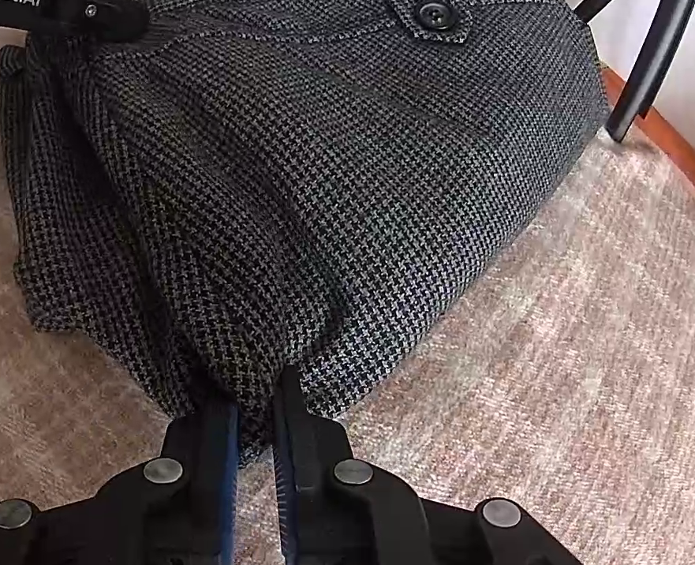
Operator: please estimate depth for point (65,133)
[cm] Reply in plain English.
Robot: The camera sees point (65,133) at a depth of 13.4 centimeters.
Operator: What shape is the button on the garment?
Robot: Round
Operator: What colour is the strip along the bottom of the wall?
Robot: Reddish orange-brown
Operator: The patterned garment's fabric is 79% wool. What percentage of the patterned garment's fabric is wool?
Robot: The garment's fabric is 79% wool.
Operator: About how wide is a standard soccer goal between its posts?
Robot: A standard soccer goal is about 7.32 metres wide between its posts.
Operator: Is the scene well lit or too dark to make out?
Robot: The scene is well lit and easy to make out.
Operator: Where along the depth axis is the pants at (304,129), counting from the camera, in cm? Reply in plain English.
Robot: The picture puts the pants at (304,129) at a depth of 13.8 centimeters.
